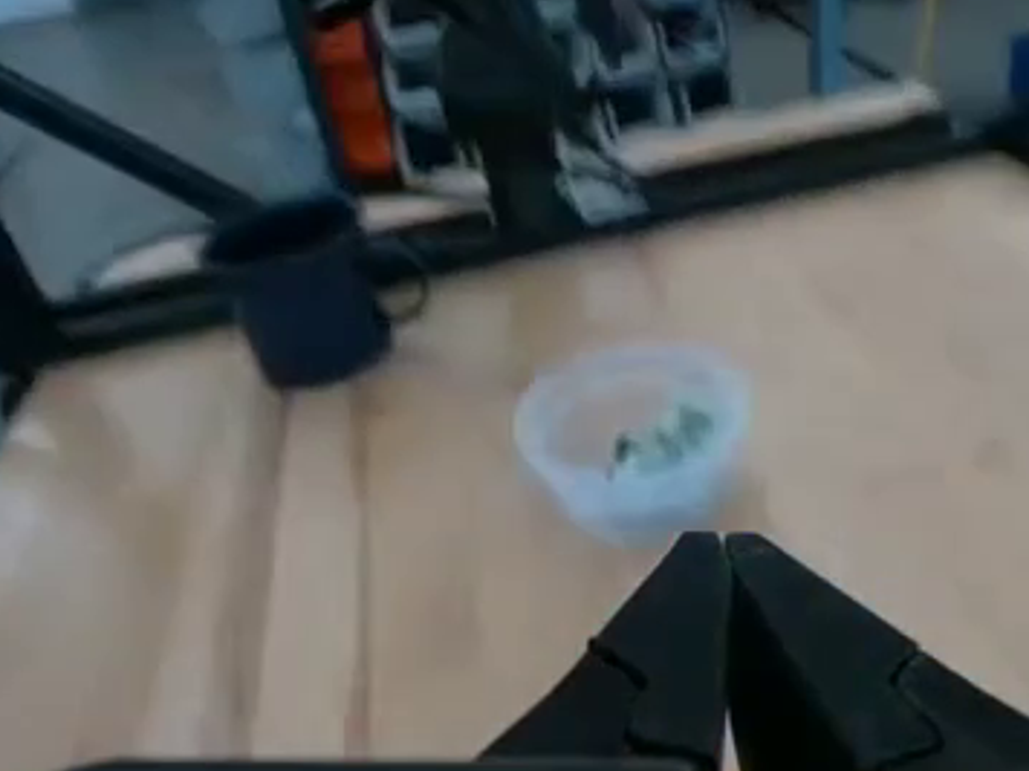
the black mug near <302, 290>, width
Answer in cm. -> 7.8 cm
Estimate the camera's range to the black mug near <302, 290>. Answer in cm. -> 53.5 cm
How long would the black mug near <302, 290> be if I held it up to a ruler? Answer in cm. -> 11.7 cm
